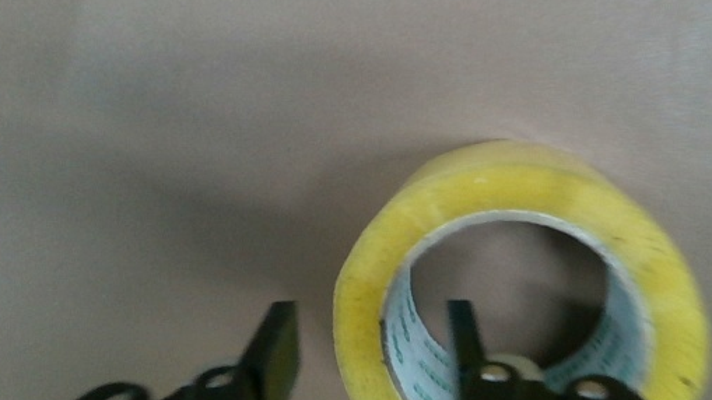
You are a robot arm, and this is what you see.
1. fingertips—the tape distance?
about 0.080 m
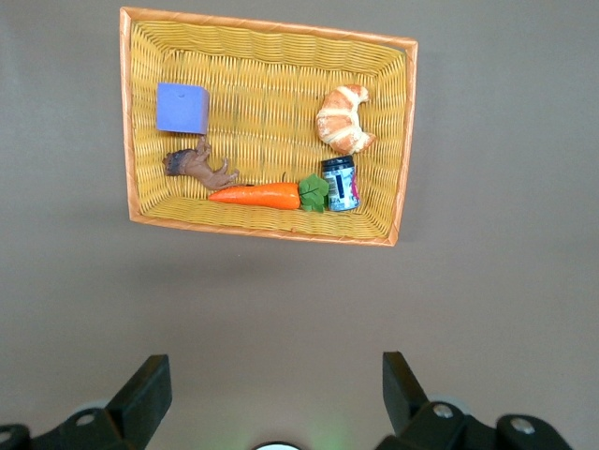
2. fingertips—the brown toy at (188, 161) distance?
about 0.429 m
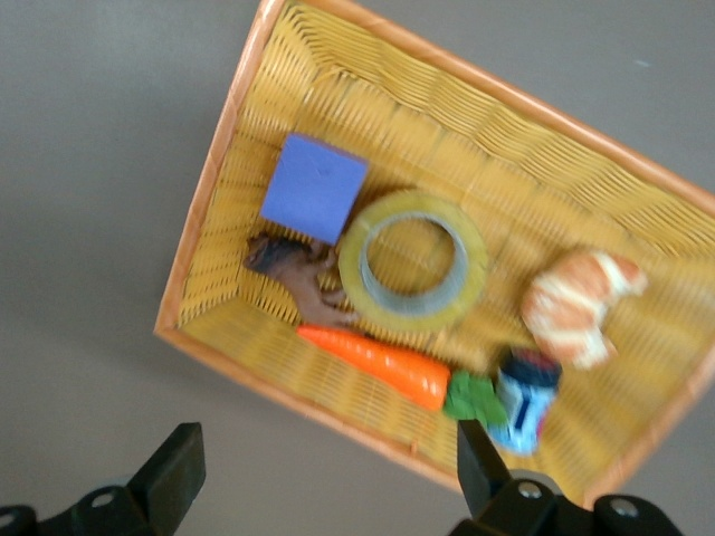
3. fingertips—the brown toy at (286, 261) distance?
about 0.207 m
